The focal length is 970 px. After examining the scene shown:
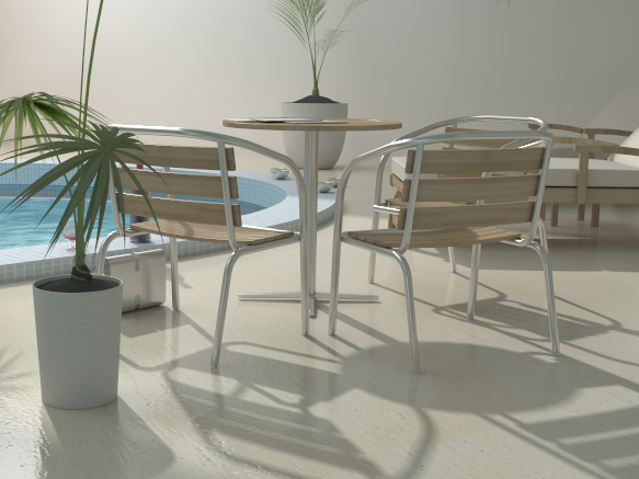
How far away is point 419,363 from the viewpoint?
3.01 metres

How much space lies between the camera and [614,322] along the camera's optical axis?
3719 millimetres

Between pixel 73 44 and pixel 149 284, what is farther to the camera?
pixel 73 44

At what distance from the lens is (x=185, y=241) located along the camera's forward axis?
4809 mm

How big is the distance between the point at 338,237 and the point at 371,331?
0.38 m

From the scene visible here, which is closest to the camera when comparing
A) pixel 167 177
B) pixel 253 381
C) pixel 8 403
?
pixel 8 403

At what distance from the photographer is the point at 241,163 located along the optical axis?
1002 cm

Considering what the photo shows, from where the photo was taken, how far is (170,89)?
1112 centimetres

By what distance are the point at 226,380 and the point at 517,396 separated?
0.84m

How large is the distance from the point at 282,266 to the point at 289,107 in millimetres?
4977

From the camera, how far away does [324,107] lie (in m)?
9.31

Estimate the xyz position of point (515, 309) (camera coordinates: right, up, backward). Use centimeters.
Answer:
(76, -27, -388)

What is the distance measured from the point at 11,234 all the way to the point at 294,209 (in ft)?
7.48

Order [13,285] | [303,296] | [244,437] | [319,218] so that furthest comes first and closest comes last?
[319,218] > [13,285] > [303,296] > [244,437]

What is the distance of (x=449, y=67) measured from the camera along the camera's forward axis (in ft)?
32.9

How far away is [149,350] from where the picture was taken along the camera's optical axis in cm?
316

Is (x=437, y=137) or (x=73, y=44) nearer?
(x=437, y=137)

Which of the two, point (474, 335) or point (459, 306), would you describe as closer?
point (474, 335)

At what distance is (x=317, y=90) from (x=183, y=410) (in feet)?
23.7

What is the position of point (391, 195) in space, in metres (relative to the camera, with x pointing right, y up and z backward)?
(0.55, 0.34, -7.52)

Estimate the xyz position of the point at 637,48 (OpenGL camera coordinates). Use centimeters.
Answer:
(298, 180, -942)

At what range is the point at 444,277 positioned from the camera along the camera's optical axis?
14.6ft

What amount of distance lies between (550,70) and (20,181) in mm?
5238
